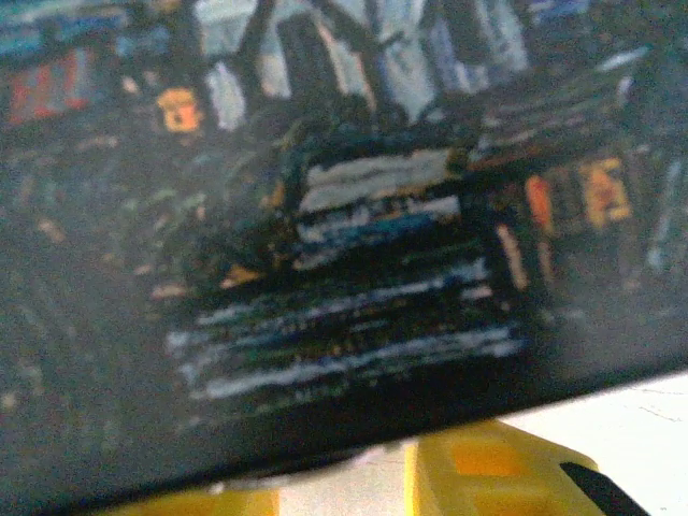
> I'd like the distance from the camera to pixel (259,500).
About 62 mm from the camera.
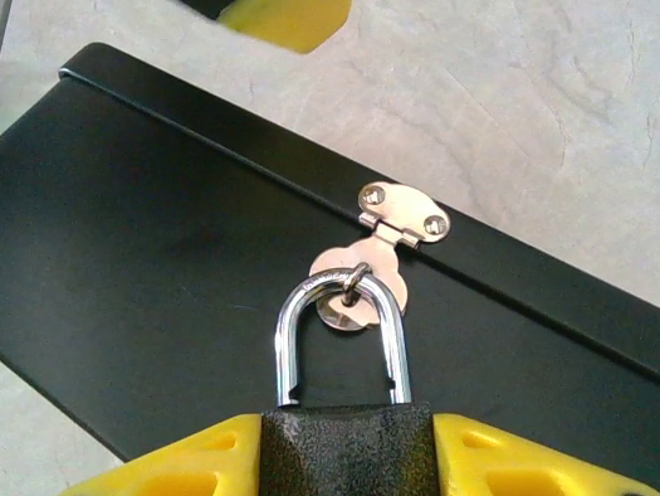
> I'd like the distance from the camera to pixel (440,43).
About 399 mm from the camera.
